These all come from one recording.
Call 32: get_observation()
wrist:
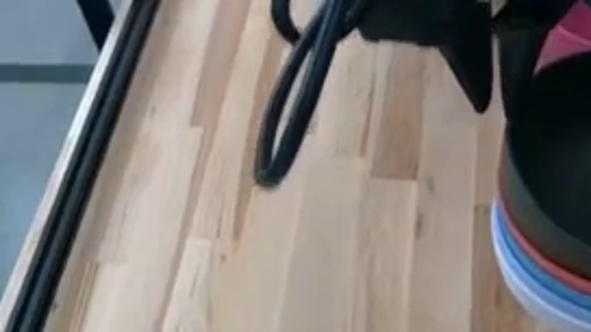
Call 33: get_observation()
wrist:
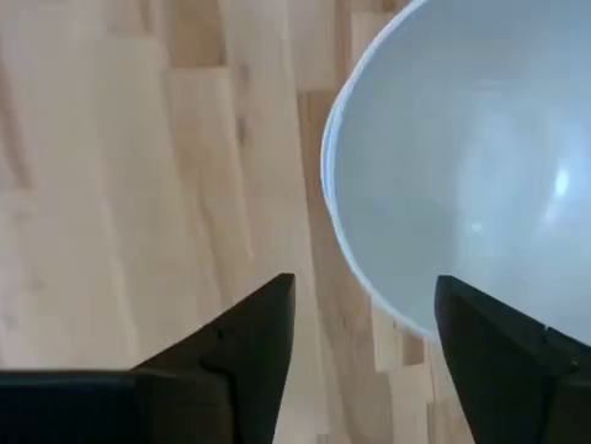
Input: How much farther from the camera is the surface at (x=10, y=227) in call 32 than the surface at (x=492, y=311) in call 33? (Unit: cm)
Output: 162.6
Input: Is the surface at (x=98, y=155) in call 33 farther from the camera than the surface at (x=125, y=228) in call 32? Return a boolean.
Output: False
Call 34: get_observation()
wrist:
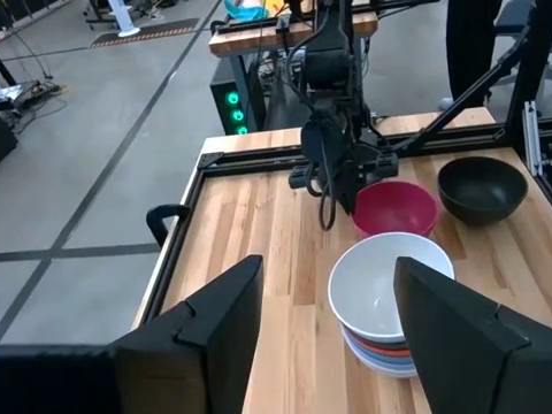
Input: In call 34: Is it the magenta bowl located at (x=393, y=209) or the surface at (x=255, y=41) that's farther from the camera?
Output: surface at (x=255, y=41)
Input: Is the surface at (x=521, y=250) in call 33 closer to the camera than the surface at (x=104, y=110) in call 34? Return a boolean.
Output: True
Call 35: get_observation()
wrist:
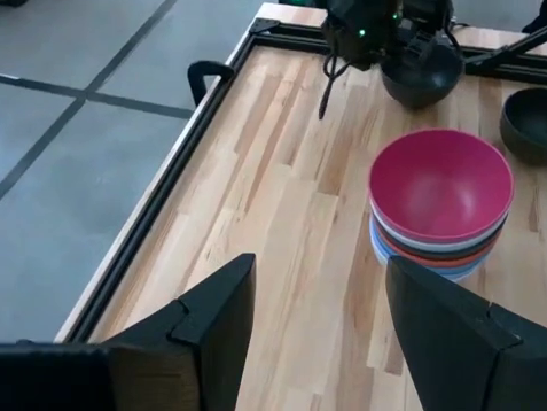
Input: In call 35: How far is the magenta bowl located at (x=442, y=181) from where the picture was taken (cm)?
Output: 45.2
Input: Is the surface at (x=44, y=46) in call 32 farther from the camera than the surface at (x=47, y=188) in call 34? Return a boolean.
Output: False
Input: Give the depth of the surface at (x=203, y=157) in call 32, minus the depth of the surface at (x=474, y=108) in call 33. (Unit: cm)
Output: 39.7
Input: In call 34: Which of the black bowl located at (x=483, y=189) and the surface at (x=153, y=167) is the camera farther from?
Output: surface at (x=153, y=167)
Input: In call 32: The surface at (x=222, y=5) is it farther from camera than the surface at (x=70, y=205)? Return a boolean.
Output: True
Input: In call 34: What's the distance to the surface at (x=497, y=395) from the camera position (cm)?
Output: 5.9
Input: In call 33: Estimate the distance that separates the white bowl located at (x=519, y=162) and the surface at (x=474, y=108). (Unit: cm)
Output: 4.2
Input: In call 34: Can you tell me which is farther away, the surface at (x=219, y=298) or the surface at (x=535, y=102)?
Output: surface at (x=535, y=102)
